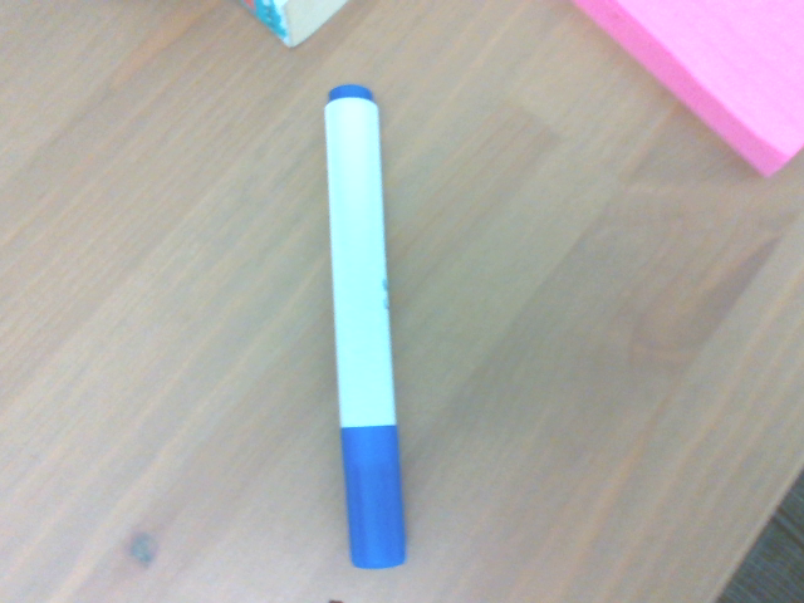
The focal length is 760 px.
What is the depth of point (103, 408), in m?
0.212
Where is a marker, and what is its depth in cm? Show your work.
Position in the image: (361, 327)
Opposite edges: (348, 85), (378, 568)
Size in the image = √((378 − 348)² + (568 − 85)²) = 484 px
Physical size ≈ 13.2 cm
Depth = focal length × physical size ÷ size in the image = 760 × 13.2 ÷ 484 = 20.7 cm
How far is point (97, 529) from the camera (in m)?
0.206
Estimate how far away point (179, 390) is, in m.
0.213
